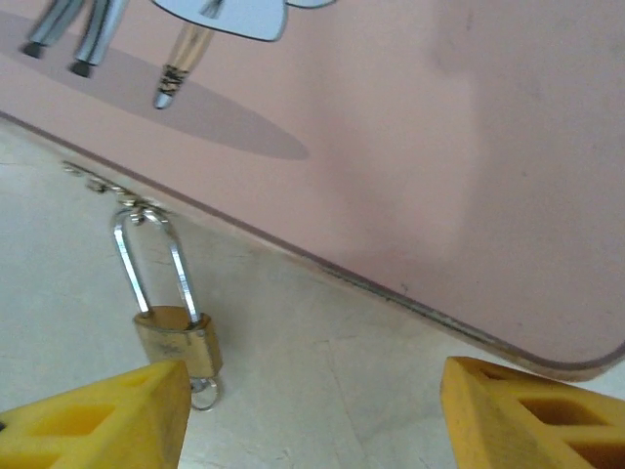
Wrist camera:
Can you see if the small brass padlock is left of the fingertips?
=> yes
Does the TCP fall short of the small brass padlock after 1.9 centimeters along its heading?
=> yes
